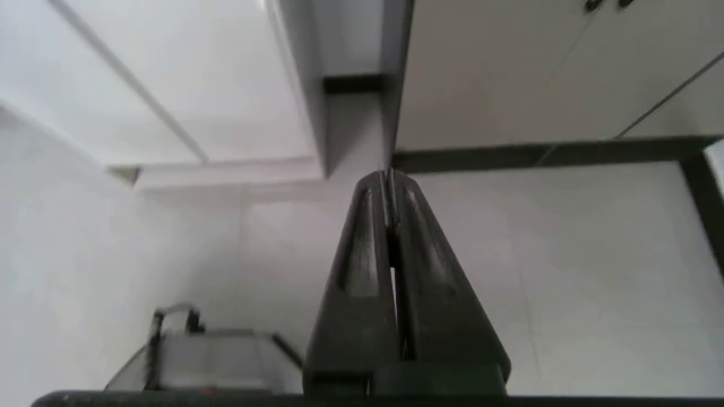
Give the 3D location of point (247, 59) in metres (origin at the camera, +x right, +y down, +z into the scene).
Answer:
(-0.210, -0.262, 0.693)

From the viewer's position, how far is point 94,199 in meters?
1.048

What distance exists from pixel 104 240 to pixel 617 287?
55.65 inches

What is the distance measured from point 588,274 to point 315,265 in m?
0.753

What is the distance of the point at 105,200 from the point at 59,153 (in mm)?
203

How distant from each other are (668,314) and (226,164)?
1.287 metres

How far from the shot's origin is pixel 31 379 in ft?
3.129

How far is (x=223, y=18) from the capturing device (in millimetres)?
598

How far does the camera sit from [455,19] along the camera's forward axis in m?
0.630

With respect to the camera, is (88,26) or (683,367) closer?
(88,26)

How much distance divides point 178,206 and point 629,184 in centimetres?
130.3

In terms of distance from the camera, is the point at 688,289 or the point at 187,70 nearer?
the point at 187,70

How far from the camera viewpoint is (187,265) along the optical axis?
102.4cm

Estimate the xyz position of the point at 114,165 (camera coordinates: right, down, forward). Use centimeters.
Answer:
(-71.5, -10.2, 108.5)

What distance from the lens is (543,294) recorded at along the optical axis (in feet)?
3.312

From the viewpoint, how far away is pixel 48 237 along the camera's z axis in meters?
1.026

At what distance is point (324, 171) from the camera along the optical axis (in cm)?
107.1

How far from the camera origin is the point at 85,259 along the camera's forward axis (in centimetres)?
101.9

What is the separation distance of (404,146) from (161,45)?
2.145 feet

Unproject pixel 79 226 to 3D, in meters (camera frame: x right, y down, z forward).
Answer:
(-0.780, 0.072, 1.034)

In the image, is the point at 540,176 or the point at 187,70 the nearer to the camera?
the point at 187,70
